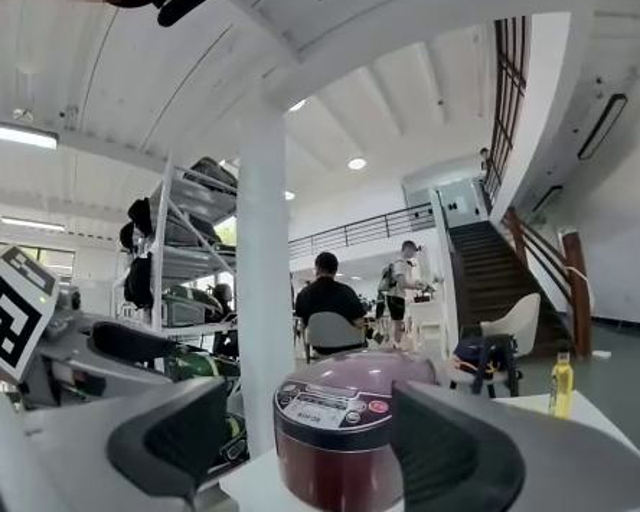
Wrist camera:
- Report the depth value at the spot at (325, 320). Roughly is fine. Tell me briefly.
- 1.5 m, roughly.
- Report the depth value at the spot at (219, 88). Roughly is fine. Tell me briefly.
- 1.5 m, roughly.
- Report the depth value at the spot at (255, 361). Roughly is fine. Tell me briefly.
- 1.0 m, roughly.
